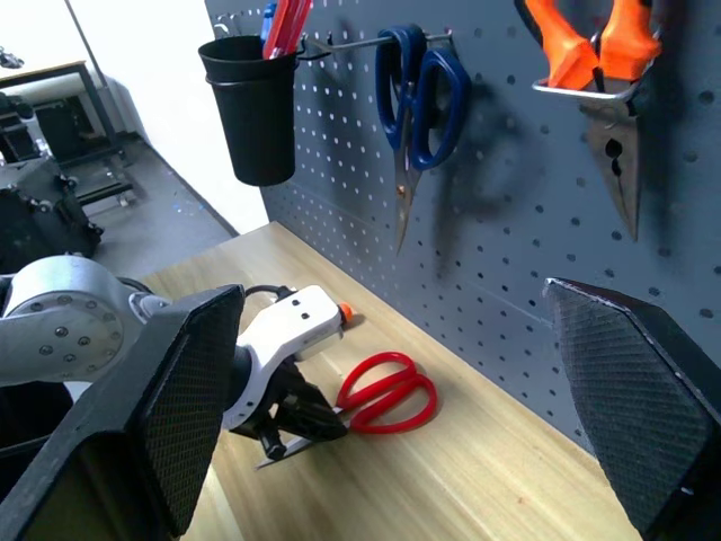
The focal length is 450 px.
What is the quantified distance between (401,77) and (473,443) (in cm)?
28.5

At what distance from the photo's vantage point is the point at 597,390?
0.08 meters

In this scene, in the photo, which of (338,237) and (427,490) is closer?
(427,490)

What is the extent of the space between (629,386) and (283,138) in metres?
0.38

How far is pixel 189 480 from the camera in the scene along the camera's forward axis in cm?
7.1

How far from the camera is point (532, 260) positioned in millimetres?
291

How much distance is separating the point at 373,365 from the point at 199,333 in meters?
0.38

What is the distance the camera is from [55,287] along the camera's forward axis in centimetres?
24.1

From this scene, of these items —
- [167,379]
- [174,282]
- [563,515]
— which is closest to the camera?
[167,379]

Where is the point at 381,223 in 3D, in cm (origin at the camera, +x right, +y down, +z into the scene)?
(2.4, -4.6, 44.3)

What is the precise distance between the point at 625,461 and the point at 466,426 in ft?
1.05

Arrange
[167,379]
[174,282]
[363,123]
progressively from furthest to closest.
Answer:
[174,282] > [363,123] > [167,379]

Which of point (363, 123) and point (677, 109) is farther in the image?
point (363, 123)

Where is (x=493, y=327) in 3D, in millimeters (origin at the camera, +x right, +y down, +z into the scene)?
(112, 48, 362)

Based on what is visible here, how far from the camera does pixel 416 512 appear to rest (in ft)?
1.06

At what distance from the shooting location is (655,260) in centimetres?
22.0

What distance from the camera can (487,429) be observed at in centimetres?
36.8

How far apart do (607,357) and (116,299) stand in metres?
0.26

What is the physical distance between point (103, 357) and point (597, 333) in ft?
0.89

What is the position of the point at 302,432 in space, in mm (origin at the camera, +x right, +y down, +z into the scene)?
(-45, 134, 363)

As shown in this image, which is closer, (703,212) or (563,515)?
(703,212)

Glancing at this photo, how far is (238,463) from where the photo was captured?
15.14 inches

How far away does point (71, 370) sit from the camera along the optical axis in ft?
0.85
